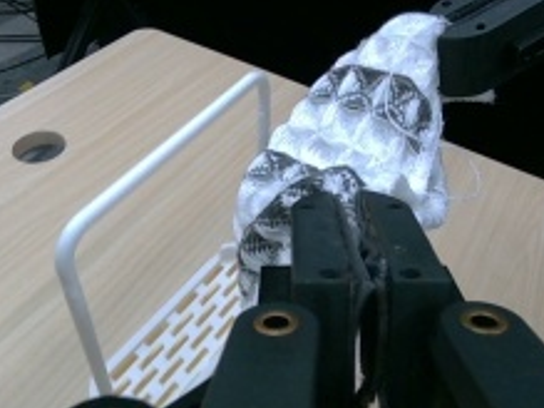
Prompt: Can you tell me whether the spot at pixel column 331, row 180 or the spot at pixel column 500, row 190 is closer to the camera?
Options: the spot at pixel column 331, row 180 | the spot at pixel column 500, row 190
Response: the spot at pixel column 331, row 180

Prompt: What is the distance between the camera and the spot at pixel column 115, row 13?
Options: 58.2 in | 120.7 in
Response: 58.2 in

Prompt: quick q: the spot at pixel column 113, row 267 under 9 in from the cam?
Options: No | Yes
Response: No

Prompt: Could you estimate how far the spot at pixel column 247, row 150 is from the camera?
Options: 40.9 in | 21.6 in
Response: 21.6 in

Prompt: Camera-to-spot at pixel column 172, row 125 range?
Options: 48.9 in | 22.5 in | 33.1 in
Response: 22.5 in

Prompt: Find the depth of the spot at pixel column 170, row 192.
Options: 8.6 in | 13.1 in | 19.8 in
Response: 19.8 in

